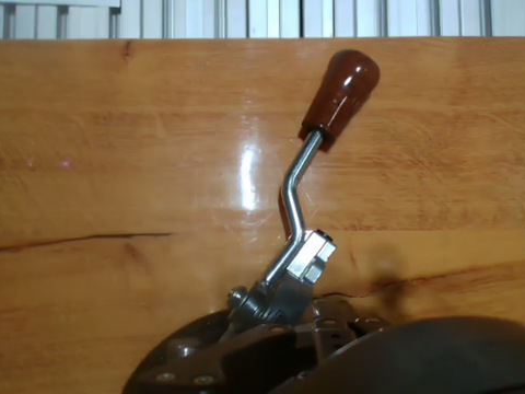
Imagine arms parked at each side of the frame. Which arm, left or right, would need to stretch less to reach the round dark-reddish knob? Right
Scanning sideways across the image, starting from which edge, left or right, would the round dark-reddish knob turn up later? Left
